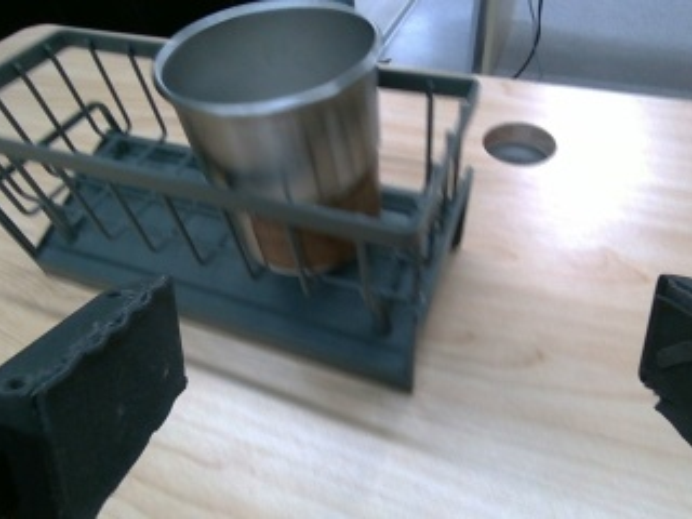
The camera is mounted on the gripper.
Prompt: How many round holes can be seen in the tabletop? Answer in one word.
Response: One

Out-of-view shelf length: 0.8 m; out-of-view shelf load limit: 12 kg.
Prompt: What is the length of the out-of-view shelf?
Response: The out-of-view shelf is 0.8 m long.

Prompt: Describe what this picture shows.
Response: A metal cup stands in a dark grey rack on a light wood-grain surface, with black gripper fingers at the left and right edges.

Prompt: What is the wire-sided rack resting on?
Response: The rack is resting on a light wooden table.

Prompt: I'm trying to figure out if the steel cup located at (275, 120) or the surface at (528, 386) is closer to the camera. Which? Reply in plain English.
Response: The steel cup located at (275, 120) is closer.

